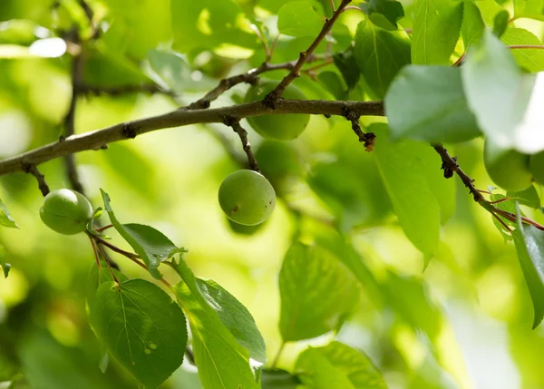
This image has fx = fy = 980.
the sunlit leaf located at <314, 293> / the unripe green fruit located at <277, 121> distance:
0.110 meters
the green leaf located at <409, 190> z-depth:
0.489 meters
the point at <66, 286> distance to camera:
0.734 meters
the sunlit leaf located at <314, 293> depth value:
0.542 meters
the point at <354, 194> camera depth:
0.652 meters
